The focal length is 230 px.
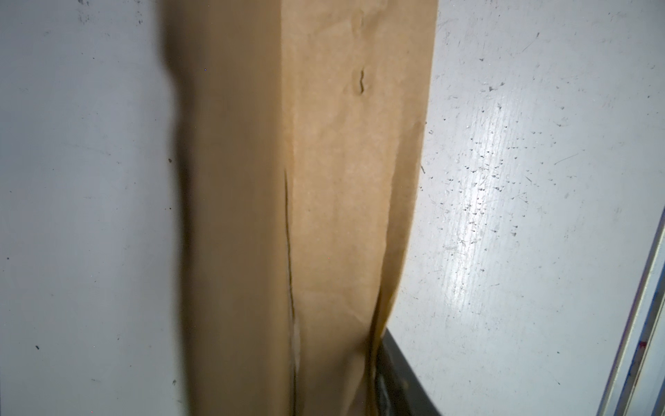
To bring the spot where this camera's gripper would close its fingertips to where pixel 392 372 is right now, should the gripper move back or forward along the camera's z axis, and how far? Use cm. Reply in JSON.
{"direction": "back", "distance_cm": 2.5}

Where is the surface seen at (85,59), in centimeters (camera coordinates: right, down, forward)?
(-26.8, -14.6, 25.5)

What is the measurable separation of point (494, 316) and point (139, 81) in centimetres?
43.1

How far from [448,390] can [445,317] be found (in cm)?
7.5

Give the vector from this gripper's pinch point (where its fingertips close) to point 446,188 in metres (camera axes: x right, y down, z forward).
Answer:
(0.111, -0.064, 0.129)

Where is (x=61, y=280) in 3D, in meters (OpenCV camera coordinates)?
(-0.334, 0.091, 0.289)

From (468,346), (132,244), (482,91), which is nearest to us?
(482,91)

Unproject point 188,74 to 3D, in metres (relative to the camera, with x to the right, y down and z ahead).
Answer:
(-0.148, -0.124, 0.242)

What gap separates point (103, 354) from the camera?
0.29 m

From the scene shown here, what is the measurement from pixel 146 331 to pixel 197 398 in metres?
0.10

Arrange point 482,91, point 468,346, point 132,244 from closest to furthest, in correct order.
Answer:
1. point 482,91
2. point 468,346
3. point 132,244

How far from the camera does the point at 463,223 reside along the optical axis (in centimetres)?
22.5

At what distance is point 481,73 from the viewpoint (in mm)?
210

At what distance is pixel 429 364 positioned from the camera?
24.3cm

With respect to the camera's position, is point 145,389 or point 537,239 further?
point 145,389

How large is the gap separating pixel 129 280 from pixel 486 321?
397 millimetres

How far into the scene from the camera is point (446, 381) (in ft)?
0.80

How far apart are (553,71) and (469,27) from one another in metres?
0.08

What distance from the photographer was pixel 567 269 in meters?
0.22

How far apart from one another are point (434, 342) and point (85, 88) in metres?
0.45

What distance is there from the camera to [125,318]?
0.929ft

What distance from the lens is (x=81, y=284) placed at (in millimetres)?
286

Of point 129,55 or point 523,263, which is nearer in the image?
point 523,263

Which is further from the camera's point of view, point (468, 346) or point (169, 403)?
point (169, 403)

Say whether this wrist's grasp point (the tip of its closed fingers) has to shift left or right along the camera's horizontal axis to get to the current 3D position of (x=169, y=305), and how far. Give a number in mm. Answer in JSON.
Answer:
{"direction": "left", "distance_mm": 188}

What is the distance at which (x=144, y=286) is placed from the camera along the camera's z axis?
27.5 cm

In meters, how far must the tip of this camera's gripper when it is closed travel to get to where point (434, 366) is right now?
0.21
